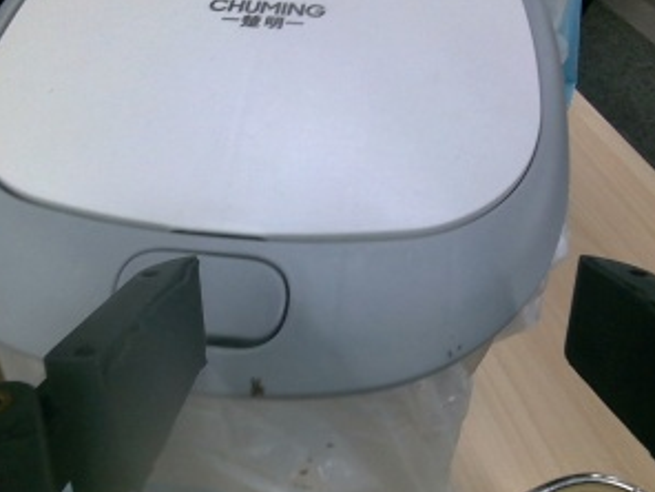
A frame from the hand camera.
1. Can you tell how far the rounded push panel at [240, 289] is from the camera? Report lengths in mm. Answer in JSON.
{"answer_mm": 114}
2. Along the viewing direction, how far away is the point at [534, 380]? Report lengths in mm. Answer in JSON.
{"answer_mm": 345}
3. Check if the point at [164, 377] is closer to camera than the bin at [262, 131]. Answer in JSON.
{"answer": true}
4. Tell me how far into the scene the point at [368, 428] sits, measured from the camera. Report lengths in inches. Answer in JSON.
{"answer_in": 4.7}
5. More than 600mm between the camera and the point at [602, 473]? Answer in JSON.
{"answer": false}
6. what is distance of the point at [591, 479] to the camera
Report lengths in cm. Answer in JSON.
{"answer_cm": 20.0}
